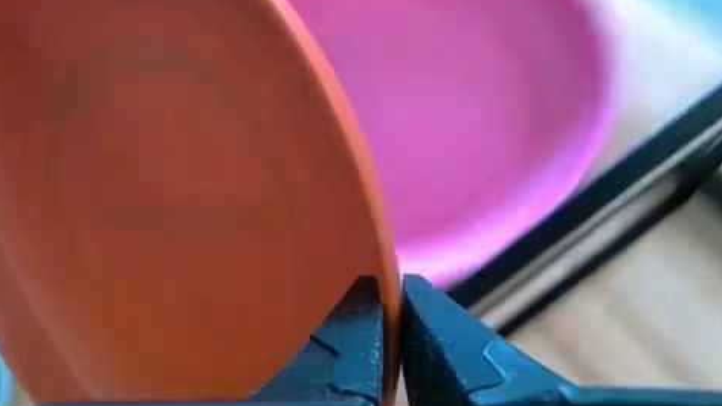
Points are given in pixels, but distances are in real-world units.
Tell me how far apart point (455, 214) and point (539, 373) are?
0.156 meters

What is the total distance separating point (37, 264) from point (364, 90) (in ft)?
0.529

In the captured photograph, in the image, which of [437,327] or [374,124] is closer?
[437,327]

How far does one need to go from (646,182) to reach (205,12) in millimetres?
161

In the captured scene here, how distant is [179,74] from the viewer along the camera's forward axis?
0.426ft

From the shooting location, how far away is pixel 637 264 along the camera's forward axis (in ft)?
1.097

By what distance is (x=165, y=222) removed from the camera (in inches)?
5.82

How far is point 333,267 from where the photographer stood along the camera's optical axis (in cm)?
12.2

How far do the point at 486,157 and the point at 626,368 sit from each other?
19.0 centimetres

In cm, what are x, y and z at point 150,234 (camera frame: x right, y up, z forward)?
(-6.5, -1.0, 15.1)

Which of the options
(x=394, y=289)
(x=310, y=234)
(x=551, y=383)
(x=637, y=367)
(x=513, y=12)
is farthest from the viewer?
(x=637, y=367)

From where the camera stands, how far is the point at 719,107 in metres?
0.185

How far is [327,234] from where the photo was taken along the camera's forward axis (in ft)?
0.396

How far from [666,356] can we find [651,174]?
0.614 ft

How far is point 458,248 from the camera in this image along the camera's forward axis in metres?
0.205

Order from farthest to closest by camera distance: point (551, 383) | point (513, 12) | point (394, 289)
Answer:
point (513, 12) → point (394, 289) → point (551, 383)

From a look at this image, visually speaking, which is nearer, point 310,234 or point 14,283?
point 310,234

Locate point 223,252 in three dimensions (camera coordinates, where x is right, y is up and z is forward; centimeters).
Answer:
(-4.0, -1.4, 14.2)

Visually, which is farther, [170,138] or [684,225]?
[684,225]

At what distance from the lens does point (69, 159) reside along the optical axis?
15.4 centimetres

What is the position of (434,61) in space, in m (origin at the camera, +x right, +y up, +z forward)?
(0.036, 0.069, 0.246)

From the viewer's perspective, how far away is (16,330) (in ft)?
0.536

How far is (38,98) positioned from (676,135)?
21.9 centimetres
